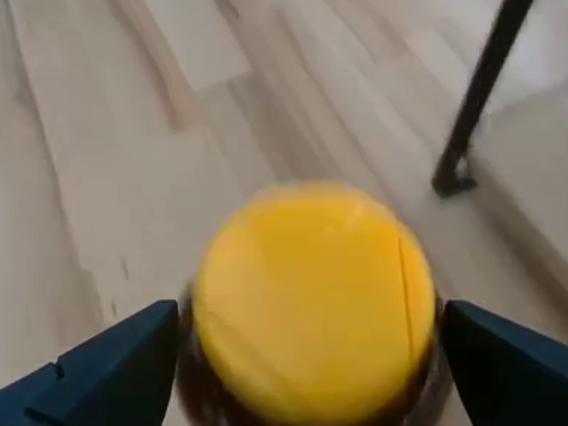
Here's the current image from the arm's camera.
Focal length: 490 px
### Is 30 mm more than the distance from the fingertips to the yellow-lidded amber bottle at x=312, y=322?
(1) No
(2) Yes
2

